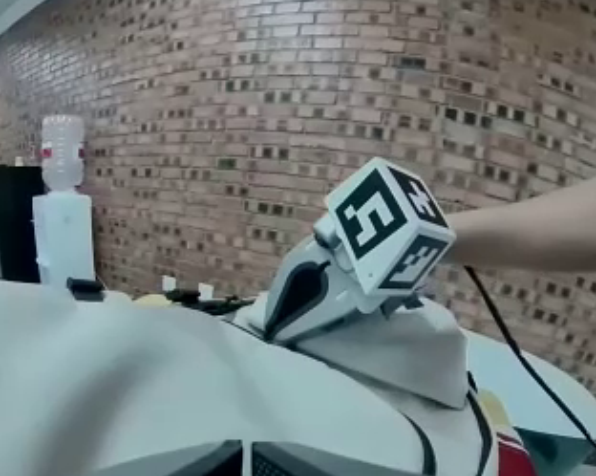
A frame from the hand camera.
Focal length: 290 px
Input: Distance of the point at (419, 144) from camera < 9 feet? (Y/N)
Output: Y
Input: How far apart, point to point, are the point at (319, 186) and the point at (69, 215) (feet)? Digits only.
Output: 4.5
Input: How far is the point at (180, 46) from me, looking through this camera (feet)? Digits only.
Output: 4.2
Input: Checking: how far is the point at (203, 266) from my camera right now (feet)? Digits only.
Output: 4.6
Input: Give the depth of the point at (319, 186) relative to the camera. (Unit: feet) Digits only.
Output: 4.0
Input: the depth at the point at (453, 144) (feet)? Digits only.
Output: 3.5
